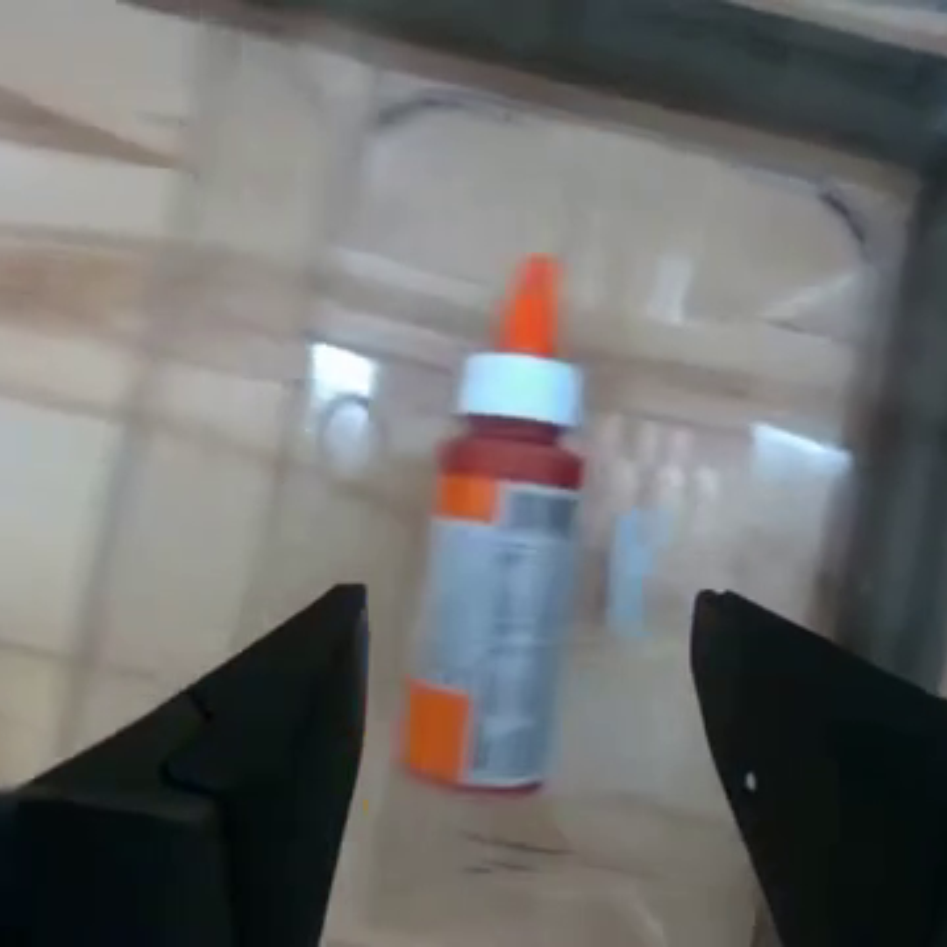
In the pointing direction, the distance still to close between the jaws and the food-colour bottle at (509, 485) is 7.5 centimeters.
